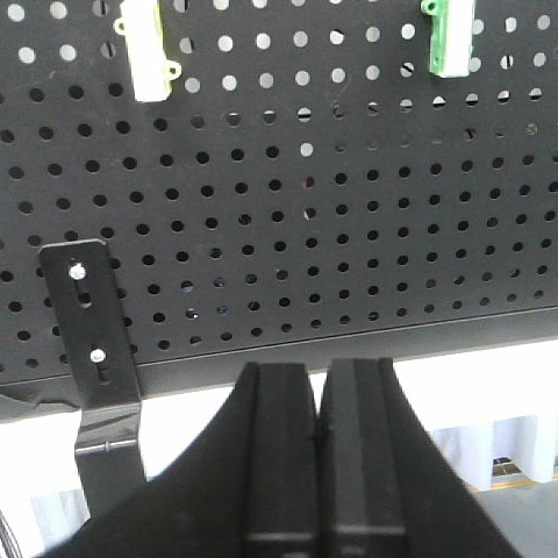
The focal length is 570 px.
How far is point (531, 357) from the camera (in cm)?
32.5
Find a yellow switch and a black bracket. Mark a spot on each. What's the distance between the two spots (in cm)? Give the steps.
Yellow switch: at (150, 52), depth ≈ 22.5 cm
Black bracket: at (92, 331), depth ≈ 27.6 cm
Difference in the image plane ≈ 12.4 cm
Depth difference = 27.6 - 22.5 = 5.1 cm
Total distance = √(difference in the image plane² + depth difference²) = √(12.4² + 5.1²) = 13.4 cm
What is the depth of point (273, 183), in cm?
26.8
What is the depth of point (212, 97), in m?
0.25
